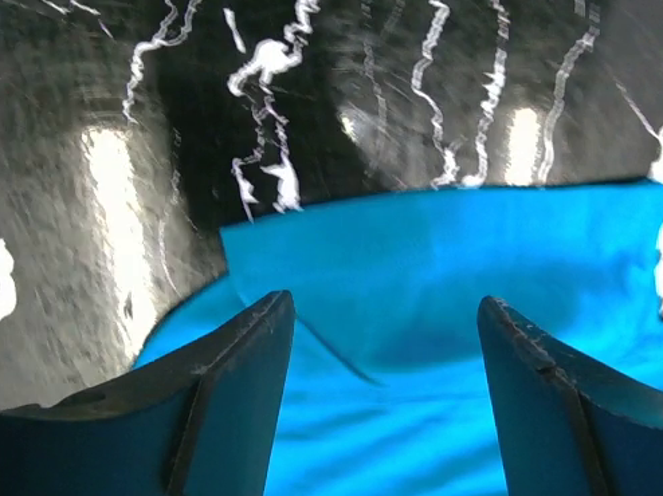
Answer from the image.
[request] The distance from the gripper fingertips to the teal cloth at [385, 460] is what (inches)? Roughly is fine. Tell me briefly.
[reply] The distance separating the teal cloth at [385, 460] from the fingertips is 4 in.
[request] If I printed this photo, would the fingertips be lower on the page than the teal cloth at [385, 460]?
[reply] No.
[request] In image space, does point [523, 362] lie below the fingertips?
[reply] Yes.
